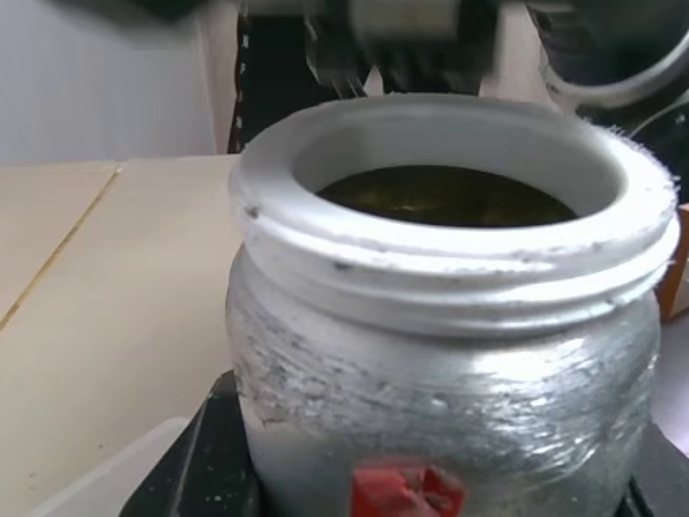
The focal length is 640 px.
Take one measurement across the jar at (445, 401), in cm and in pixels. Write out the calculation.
Real size ≈ 3.9 cm
Edges: (240, 397), (647, 405)
Size in pixels = √((647 − 240)² + (405 − 397)²) = 407 px
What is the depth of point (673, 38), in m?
0.252
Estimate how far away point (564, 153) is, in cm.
6.5
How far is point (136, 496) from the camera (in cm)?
6.7
